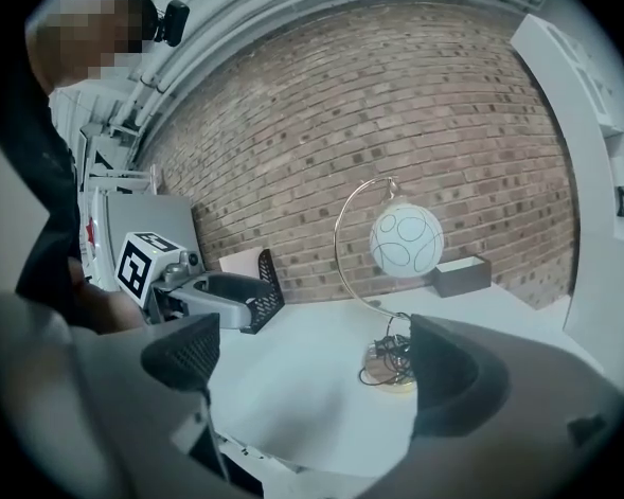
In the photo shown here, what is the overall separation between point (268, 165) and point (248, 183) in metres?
0.146

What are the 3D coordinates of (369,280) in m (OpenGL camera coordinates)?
(0.246, -0.134, -0.664)

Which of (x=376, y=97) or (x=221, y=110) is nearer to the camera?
(x=376, y=97)

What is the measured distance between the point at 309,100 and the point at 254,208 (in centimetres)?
59.6

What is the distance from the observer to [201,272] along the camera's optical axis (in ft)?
0.719

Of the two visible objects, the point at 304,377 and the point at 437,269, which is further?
the point at 437,269

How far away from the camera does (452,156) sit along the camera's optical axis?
0.453m

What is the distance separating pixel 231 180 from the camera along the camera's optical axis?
2.594ft

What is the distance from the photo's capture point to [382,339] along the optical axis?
0.344 metres

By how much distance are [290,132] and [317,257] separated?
0.599 meters

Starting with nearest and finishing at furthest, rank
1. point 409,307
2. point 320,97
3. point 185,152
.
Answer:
point 409,307, point 320,97, point 185,152

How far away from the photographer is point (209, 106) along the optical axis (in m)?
0.754

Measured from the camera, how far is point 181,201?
79.5 centimetres

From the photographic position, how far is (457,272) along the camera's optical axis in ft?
1.421

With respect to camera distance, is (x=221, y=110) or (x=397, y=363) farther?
(x=221, y=110)

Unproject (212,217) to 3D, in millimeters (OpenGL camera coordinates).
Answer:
(-615, 191, -885)

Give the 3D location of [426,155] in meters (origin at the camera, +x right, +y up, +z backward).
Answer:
(0.451, 0.367, -0.490)

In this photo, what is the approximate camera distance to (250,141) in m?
0.709

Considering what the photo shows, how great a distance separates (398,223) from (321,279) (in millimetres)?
544

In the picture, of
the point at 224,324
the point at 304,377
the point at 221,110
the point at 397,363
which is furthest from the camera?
the point at 221,110

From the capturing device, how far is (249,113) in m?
0.679

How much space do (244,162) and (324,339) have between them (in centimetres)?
88.8

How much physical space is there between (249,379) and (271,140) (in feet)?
3.107
